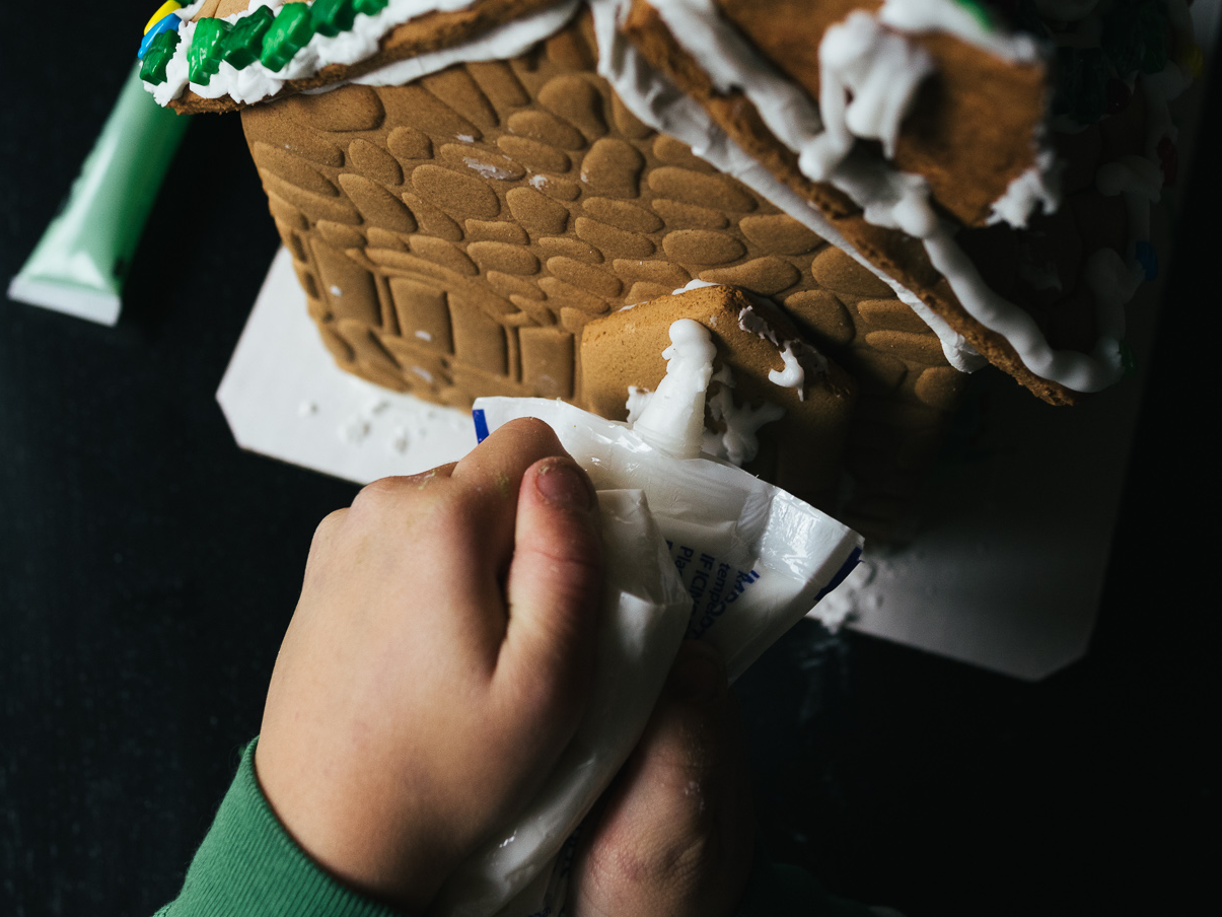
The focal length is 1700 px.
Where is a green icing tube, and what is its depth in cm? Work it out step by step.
Pixel: (102, 212)
Edge pixels: (56, 309), (155, 102)
Span in pixels = sqrt((155 - 56)**2 + (309 - 102)**2) = 229 px
Physical span ~ 5.9 cm
Depth = focal length * physical span / span in pixels = 1700 * 5.9 / 229 = 43.8 cm
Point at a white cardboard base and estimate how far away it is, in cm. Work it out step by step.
Pixel: (916, 589)
Edge pixels: (218, 403), (1119, 508)
Span in pixels = sqrt((1119 - 218)**2 + (508 - 403)**2) = 907 px
Physical span ~ 22.6 cm
Depth = focal length * physical span / span in pixels = 1700 * 22.6 / 907 = 42.4 cm
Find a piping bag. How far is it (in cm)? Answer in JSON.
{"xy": [650, 606], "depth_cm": 28.4}
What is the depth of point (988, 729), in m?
0.409
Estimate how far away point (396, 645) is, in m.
0.281
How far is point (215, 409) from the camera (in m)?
0.434
